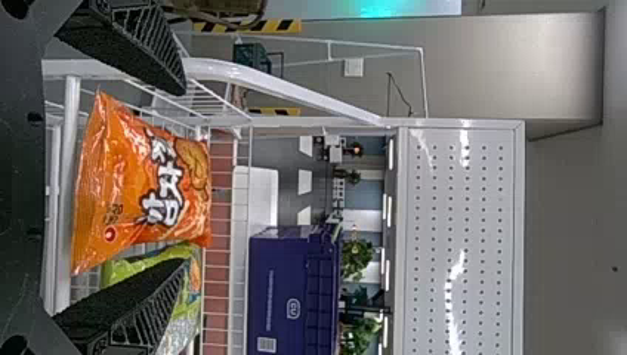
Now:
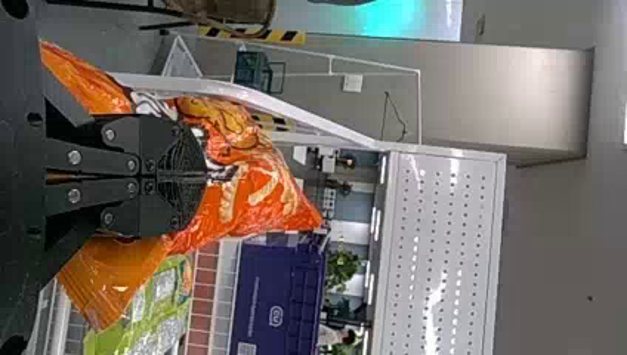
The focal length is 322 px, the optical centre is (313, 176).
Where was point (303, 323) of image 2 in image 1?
[322, 313]
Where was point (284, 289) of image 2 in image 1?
[299, 281]
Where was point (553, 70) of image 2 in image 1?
[562, 36]
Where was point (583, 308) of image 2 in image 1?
[608, 280]
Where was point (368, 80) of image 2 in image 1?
[369, 63]
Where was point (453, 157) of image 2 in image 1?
[466, 128]
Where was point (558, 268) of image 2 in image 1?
[579, 241]
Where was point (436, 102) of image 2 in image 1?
[442, 80]
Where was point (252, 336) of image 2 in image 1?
[270, 330]
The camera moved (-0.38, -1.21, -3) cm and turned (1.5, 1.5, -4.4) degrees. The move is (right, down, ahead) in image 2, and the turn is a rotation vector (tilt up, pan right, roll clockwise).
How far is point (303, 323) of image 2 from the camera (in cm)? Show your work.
Same point in image 1: (322, 313)
Lens distortion: small
Corrected for the turn = (322, 313) rotated by (-1.5, -1.5, 4.4) degrees = (303, 323)
Disparity in x = 303 - 303 = 0 px, too small to triangulate
Depth by eye ≈ 113.8 cm
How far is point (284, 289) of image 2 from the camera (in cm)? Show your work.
Same point in image 1: (299, 281)
Lens distortion: small
Corrected for the turn = (299, 281) rotated by (-1.5, -1.5, 4.4) degrees = (282, 289)
Disparity in x = 282 - 284 = -2 px, too small to triangulate
Depth by eye ≈ 115.7 cm
